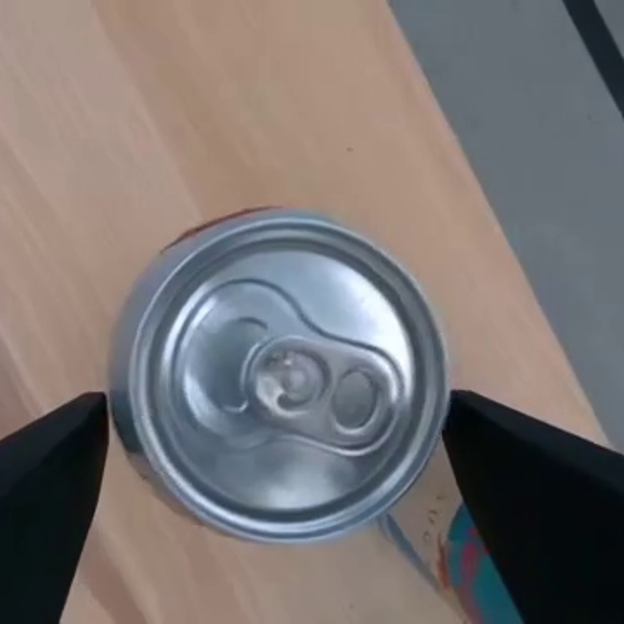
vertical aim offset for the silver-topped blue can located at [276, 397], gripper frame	Up 0.3 inches
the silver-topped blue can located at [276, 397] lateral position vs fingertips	Left 0.1 inches
